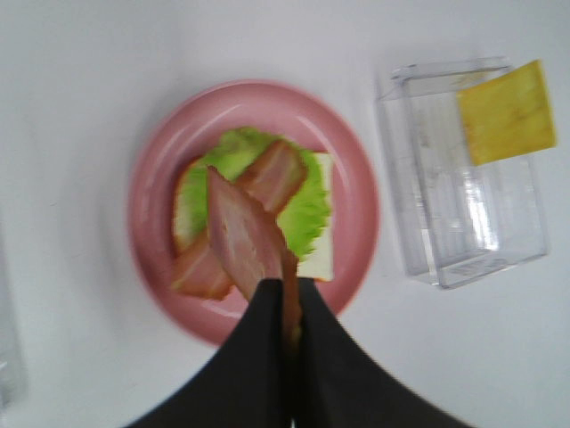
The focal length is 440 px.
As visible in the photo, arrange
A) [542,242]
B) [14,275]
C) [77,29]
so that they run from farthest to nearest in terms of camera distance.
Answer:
[542,242] → [77,29] → [14,275]

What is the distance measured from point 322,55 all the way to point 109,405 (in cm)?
33.4

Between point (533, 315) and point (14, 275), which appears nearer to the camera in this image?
point (14, 275)

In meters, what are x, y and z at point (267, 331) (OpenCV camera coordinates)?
(-0.003, 0.028, 0.089)

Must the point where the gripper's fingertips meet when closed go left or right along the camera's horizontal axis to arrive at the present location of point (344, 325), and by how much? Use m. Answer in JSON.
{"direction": "right", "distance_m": 0.054}

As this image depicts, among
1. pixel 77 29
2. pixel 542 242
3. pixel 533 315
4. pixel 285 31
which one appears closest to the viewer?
pixel 77 29

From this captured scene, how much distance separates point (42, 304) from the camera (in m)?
0.306

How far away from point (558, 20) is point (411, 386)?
18.15 inches

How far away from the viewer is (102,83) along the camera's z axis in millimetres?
336

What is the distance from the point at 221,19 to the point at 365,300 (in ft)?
0.912

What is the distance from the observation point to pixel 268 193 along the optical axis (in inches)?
13.41

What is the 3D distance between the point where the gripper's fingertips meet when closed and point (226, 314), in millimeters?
234

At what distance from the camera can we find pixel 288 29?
398 mm

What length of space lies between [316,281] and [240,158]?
11.9 cm

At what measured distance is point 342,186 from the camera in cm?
38.9

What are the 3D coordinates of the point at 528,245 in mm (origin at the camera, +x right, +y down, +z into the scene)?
(252, 52, 456)

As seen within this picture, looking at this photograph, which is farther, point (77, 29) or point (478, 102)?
point (478, 102)

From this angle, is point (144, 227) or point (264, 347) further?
point (144, 227)

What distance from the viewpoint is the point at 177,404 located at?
6.5 centimetres

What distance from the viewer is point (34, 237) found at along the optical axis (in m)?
0.309

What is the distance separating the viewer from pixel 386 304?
1.341 ft

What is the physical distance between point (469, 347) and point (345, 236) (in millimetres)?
180

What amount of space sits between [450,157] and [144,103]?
300 mm

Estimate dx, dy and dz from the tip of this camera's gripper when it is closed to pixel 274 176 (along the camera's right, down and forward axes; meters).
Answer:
(-0.006, -0.046, 0.224)

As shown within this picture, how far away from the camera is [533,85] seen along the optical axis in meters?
0.409

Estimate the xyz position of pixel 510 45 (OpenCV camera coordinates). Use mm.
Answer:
(257, -168, 500)

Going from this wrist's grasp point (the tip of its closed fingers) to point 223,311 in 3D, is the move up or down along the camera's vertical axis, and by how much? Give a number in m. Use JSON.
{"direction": "down", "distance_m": 0.059}
